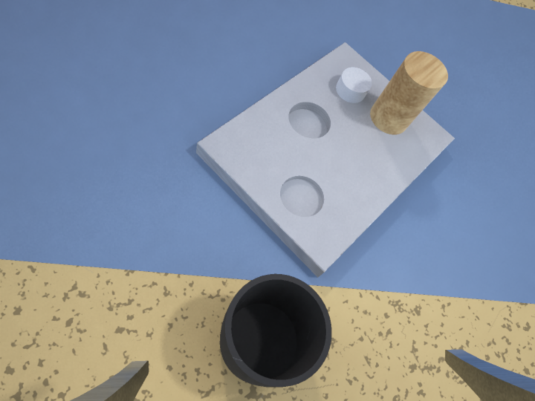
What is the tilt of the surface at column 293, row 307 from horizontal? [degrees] Roughly 86°.
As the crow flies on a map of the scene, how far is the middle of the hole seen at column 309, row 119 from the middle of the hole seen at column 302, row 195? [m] Roughly 0.057 meters.
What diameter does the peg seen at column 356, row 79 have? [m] Roughly 0.022 meters.
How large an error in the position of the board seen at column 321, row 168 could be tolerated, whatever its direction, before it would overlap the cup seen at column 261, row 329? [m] Roughly 0.027 meters.
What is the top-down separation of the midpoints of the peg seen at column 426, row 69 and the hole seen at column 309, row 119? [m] Roughly 0.059 meters.
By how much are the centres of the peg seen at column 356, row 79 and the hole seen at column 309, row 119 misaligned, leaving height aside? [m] Roughly 0.043 meters.
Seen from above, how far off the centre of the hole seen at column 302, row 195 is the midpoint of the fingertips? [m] Roughly 0.103 meters.
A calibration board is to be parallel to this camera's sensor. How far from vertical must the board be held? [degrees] Roughly 62°.
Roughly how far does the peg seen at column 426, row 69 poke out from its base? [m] Roughly 0.049 meters.
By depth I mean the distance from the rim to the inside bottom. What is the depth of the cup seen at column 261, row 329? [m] Roughly 0.042 meters.
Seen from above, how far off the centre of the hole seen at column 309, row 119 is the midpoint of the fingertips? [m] Roughly 0.160 meters.
